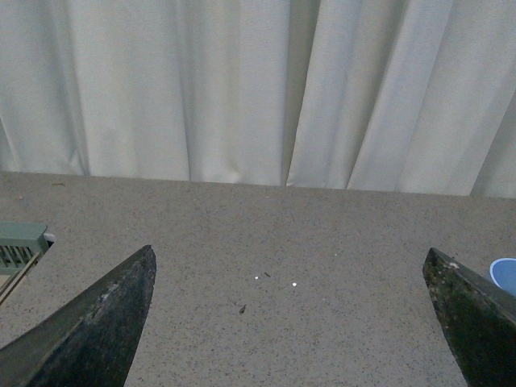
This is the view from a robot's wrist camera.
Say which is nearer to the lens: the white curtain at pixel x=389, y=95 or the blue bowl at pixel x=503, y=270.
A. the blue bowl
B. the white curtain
A
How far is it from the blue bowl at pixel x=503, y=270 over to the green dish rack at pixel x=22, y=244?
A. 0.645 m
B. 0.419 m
A
